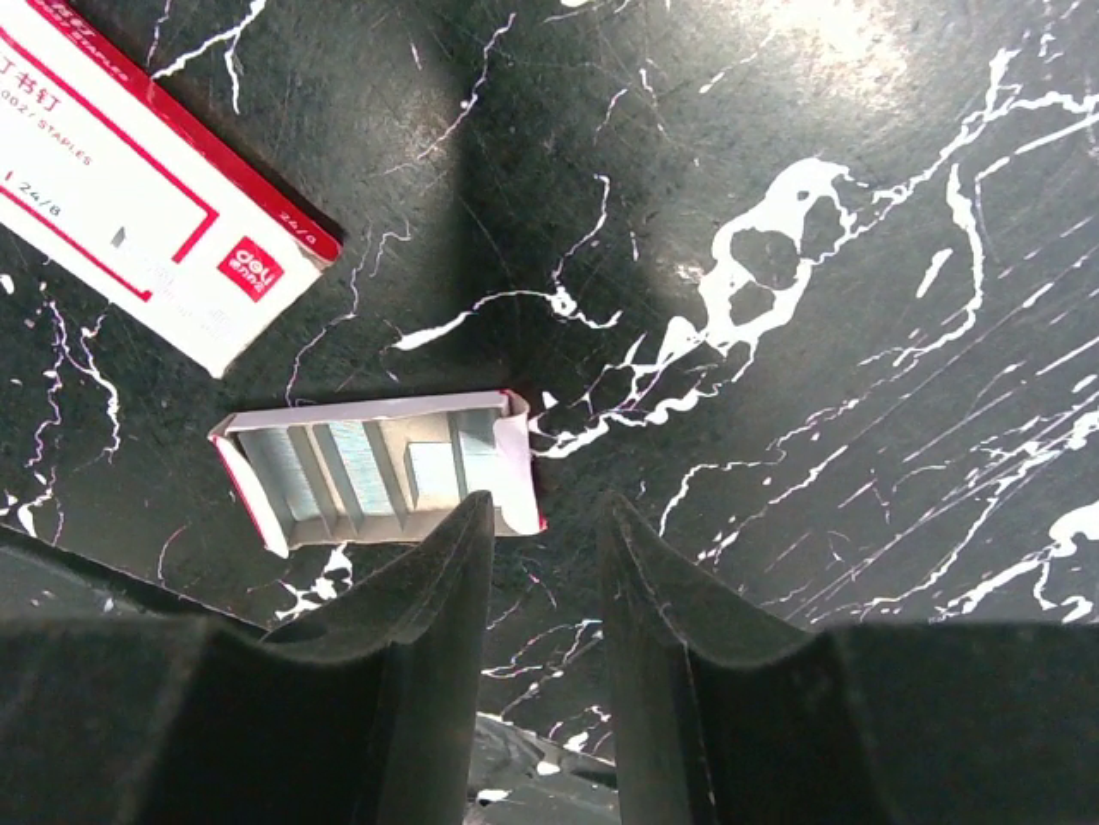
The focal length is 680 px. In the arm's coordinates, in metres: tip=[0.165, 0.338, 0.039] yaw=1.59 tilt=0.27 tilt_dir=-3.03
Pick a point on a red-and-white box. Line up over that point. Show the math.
Red-and-white box: at (121, 184)
Where the gripper would land: (547, 445)
Offset right in the picture ≈ -0.077 m
Offset up in the picture ≈ 0.068 m
Picture right, in the arm's axes = (cos(yaw), sin(yaw)) = (cos(1.59), sin(1.59)) = (-0.019, 1.000)
Picture up, in the arm's axes = (-sin(yaw), cos(yaw)) = (-1.000, -0.019)
Move = offset right × picture right + offset up × picture up = -0.077 × (-0.019, 1.000) + 0.068 × (-1.000, -0.019) = (-0.067, -0.078) m
New position = tip + move = (0.165, 0.338) + (-0.067, -0.078) = (0.098, 0.260) m
Distance to move = √((-0.067)² + (-0.078)²) = 0.103 m
Lined up before the move (within 0.02 m)? 0.103 ≥ 0.02, so no
